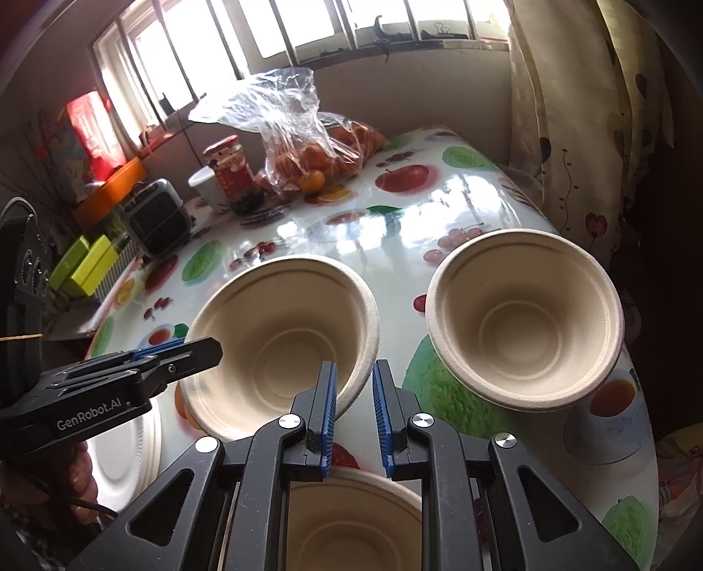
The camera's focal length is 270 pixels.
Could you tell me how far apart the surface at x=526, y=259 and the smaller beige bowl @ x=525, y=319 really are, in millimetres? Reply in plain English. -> Roughly 45 millimetres.
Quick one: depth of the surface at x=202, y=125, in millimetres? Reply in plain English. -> Its depth is about 531 millimetres.
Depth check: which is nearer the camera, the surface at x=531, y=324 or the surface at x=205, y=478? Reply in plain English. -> The surface at x=205, y=478, it seems.
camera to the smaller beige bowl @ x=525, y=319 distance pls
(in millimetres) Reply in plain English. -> I'd say 173 millimetres.
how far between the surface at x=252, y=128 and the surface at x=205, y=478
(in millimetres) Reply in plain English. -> About 502 millimetres.
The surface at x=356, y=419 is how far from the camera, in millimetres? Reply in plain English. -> About 172 millimetres.
